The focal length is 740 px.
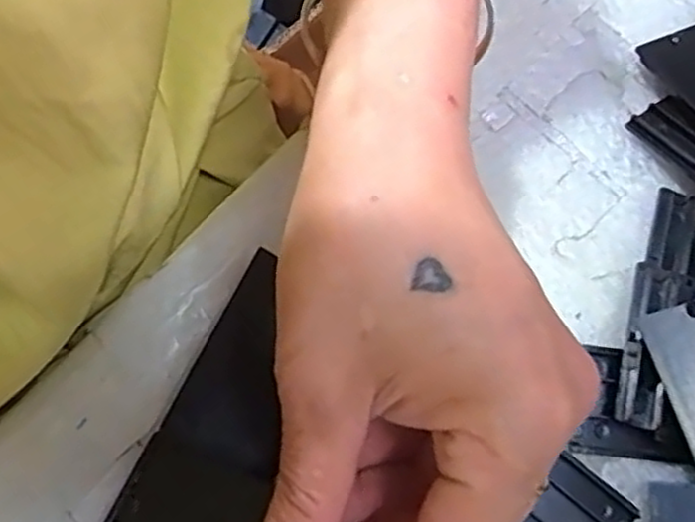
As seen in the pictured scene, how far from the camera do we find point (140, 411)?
25.0 centimetres

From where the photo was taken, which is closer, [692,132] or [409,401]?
[409,401]

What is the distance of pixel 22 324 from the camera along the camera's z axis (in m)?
0.206

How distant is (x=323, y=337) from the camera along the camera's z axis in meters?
0.168

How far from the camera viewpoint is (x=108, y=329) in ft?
0.847

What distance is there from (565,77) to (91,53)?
0.195 m

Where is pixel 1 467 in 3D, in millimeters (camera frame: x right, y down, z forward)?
(-113, 67, 241)

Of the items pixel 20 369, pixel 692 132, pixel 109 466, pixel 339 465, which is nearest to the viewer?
pixel 339 465

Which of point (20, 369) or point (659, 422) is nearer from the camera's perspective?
point (20, 369)

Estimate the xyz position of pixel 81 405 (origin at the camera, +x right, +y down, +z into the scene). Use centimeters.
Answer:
(-9.0, 4.8, 24.8)

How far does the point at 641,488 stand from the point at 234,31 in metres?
0.223

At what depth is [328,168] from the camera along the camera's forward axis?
17.3 cm

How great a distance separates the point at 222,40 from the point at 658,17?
0.178 metres

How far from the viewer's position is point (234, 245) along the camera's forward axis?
26.5 cm

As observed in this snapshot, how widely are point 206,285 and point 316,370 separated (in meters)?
0.100

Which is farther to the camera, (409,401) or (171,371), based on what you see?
(171,371)

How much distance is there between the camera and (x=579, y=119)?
289mm

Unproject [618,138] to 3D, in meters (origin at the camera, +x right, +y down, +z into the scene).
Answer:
(0.104, -0.048, 0.288)

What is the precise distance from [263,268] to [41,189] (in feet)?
0.282

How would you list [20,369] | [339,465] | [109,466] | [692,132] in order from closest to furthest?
[339,465] < [20,369] < [109,466] < [692,132]

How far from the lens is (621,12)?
0.977ft

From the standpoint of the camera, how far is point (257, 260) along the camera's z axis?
24.9 cm

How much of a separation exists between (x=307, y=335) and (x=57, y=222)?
0.075 metres
